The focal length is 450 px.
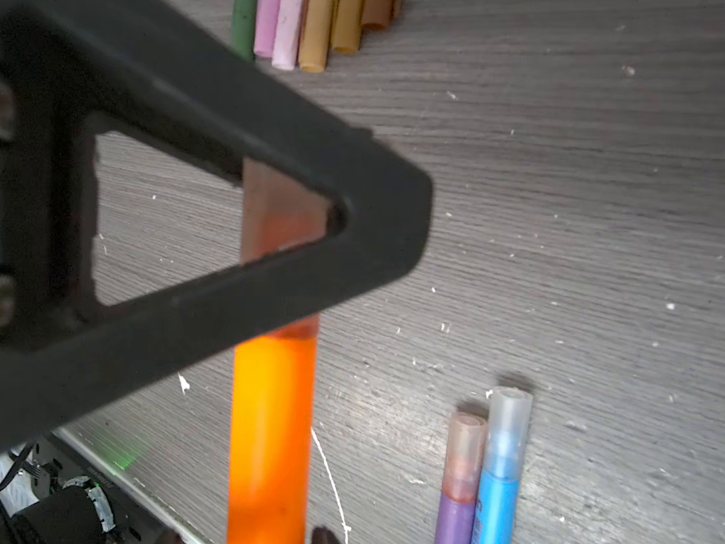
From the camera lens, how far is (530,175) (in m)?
0.214

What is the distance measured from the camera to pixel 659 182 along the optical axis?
0.199 metres

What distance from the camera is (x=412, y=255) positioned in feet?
0.239

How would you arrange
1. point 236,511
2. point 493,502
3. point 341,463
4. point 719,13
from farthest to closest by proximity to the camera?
1. point 341,463
2. point 493,502
3. point 719,13
4. point 236,511

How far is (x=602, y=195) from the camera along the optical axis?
0.675 feet

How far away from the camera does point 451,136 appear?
225 mm

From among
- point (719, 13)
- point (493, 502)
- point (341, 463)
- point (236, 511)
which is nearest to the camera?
point (236, 511)

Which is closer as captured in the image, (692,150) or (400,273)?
(400,273)

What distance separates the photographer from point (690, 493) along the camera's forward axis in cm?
20.2

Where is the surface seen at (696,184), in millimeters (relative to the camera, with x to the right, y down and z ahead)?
(115, -28, 195)

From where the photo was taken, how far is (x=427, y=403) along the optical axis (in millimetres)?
240

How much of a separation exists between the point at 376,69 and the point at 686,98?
0.120 meters

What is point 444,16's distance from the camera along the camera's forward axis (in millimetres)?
223

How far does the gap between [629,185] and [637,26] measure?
0.054 m

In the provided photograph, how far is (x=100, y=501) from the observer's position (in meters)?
0.328

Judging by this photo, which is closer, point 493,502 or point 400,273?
point 400,273

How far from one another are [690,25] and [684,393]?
12.3 centimetres

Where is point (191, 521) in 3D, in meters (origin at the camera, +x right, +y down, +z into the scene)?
(-0.129, 0.177, 0.312)

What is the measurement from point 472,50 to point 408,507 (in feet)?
0.695

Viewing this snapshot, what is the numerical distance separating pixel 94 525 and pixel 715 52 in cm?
43.9

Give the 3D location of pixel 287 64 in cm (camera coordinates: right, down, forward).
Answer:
(-4.2, -10.4, 24.2)

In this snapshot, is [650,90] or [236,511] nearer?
[236,511]

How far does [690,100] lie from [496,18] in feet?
0.249
